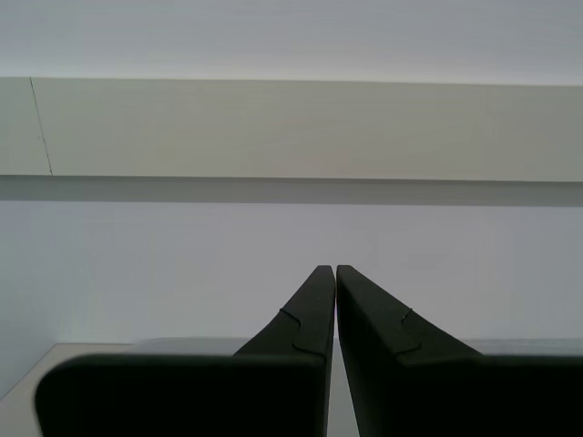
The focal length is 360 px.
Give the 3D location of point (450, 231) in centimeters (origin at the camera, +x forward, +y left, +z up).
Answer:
(49.6, -21.1, -1.3)

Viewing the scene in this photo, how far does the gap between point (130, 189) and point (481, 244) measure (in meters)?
0.489

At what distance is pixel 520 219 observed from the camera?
0.493m

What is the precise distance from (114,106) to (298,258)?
0.966 ft

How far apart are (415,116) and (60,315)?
576mm

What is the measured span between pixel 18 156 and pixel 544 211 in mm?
673

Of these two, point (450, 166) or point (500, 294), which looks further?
point (500, 294)

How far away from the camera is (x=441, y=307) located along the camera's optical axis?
53.7cm

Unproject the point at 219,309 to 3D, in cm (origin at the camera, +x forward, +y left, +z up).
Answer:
(53.6, 11.8, -13.0)

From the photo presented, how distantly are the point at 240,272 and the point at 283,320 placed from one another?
1.501 feet

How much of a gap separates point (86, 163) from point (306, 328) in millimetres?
441

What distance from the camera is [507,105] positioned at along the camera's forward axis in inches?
15.72

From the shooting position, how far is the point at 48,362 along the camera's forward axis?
529mm

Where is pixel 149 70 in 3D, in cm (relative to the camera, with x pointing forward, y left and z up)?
(41.5, 17.4, 17.7)

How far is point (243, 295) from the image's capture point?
529mm

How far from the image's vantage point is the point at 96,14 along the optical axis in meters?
0.398

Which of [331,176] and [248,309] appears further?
[248,309]

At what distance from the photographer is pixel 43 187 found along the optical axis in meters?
0.473

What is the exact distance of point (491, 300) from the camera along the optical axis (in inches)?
21.04

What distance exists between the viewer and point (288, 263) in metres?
0.511

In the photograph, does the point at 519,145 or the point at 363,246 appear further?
the point at 363,246
